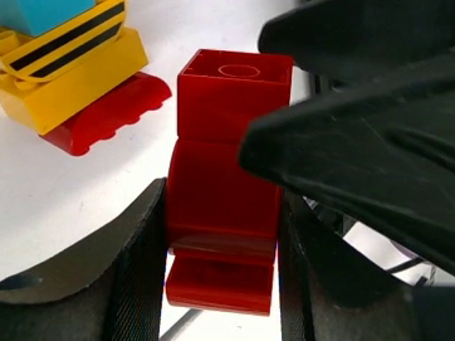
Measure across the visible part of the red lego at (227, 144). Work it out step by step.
Real span ~ 7.6 cm
Edge pixels: (213, 308), (236, 53)
Span in the image = sqrt((236 - 213)**2 + (308 - 53)**2) = 256 px
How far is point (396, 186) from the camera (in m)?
0.106
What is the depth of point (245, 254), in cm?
14.0
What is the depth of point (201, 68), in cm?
14.3
